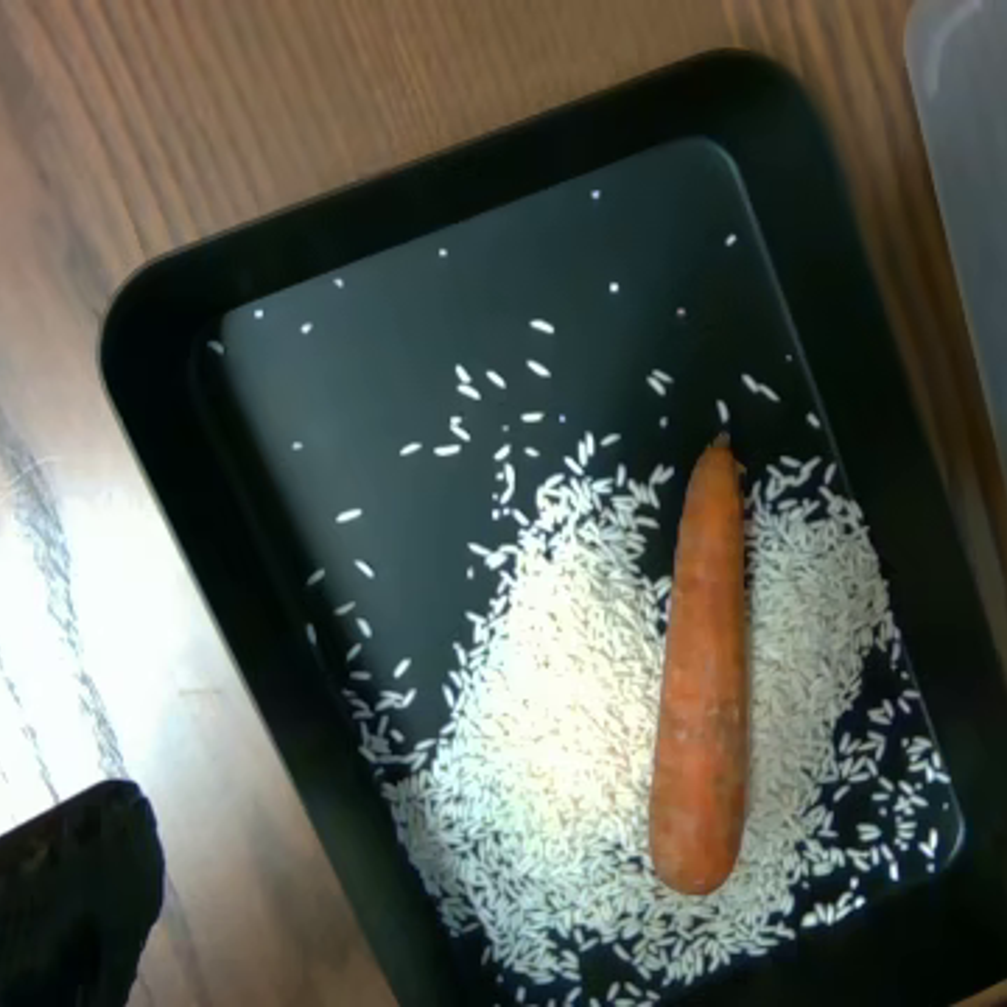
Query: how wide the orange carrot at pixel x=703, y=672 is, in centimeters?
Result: 2.5 cm
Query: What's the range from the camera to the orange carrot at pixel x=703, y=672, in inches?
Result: 10.1 in
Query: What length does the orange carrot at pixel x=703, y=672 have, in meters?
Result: 0.133 m
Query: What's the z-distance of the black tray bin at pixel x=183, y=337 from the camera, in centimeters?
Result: 24.3 cm
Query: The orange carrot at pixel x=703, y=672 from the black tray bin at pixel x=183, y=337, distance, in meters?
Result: 0.169 m
